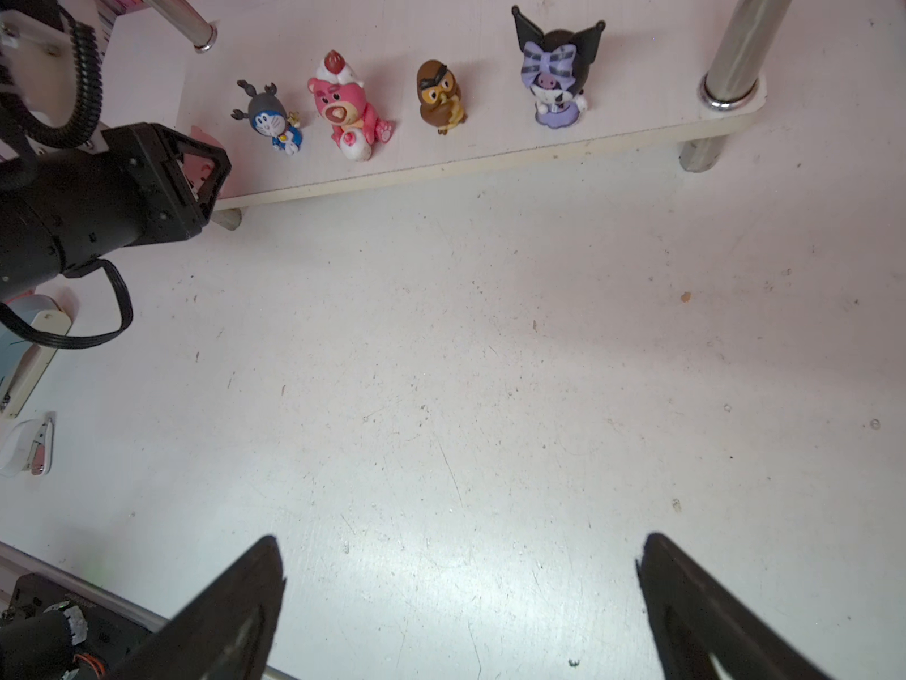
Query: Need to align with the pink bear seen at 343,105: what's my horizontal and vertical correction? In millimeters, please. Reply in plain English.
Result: Correction is 86 mm left and 106 mm up.
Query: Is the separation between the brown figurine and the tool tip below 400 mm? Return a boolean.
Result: true
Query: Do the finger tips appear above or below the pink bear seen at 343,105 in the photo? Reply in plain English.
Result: The finger tips appear below the pink bear seen at 343,105 in the photo.
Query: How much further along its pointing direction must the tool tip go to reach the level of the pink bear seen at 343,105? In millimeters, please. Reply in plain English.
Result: About 253 mm.
